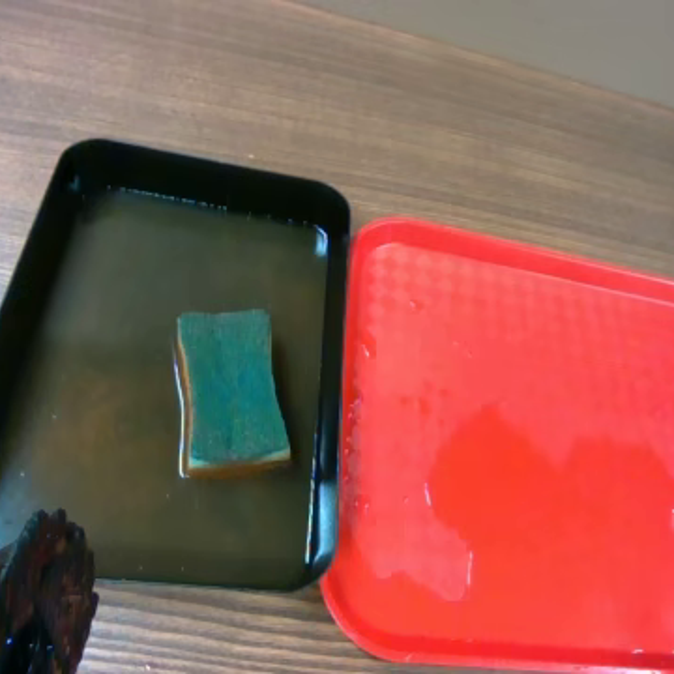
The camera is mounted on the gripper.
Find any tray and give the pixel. (34, 337)
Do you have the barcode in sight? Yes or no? No.
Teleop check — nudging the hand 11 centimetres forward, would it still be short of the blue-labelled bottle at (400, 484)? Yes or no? Not found.
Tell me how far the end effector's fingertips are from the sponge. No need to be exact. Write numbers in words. Twenty-six centimetres.
